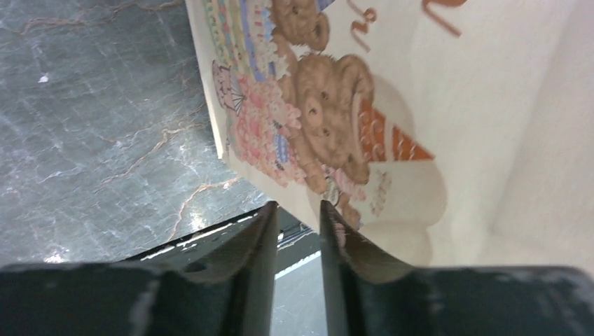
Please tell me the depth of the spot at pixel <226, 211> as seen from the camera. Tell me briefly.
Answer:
Roughly 31.8 cm from the viewpoint.
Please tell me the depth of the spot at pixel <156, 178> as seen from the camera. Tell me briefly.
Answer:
Roughly 25.5 cm from the viewpoint.
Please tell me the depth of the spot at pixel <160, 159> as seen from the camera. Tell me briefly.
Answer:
Roughly 25.0 cm from the viewpoint.
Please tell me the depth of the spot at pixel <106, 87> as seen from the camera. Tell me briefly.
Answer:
Roughly 20.5 cm from the viewpoint.
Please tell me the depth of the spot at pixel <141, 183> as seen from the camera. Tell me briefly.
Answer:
Roughly 24.9 cm from the viewpoint.
